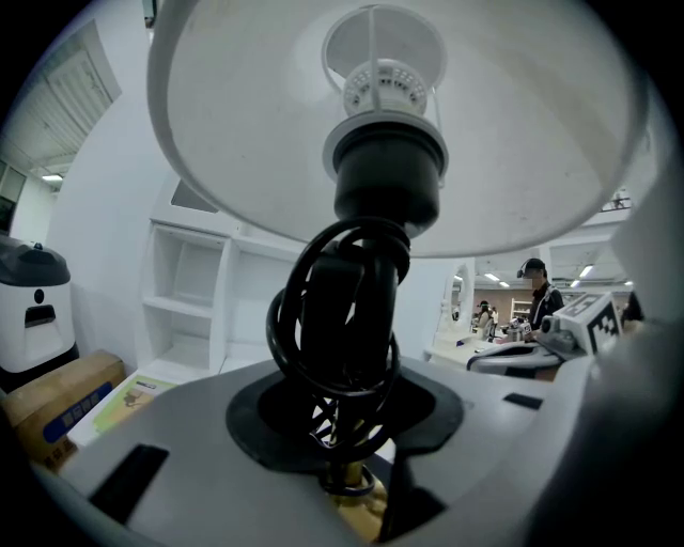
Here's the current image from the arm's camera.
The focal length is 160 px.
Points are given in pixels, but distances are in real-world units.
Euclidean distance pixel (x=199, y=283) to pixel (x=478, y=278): 637 cm
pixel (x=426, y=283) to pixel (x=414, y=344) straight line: 51 cm
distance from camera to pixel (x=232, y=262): 54 cm
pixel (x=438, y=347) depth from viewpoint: 126 cm
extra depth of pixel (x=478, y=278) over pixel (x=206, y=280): 379 cm
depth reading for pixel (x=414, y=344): 117 cm
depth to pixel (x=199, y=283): 57 cm
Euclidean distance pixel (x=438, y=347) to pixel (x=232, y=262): 164 cm
